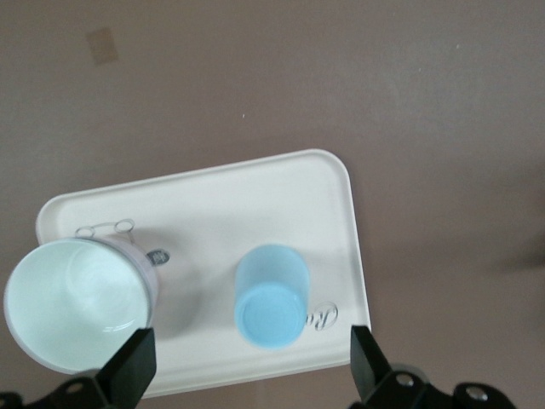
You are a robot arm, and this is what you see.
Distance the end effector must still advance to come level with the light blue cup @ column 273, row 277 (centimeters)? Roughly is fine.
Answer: Roughly 10 cm.
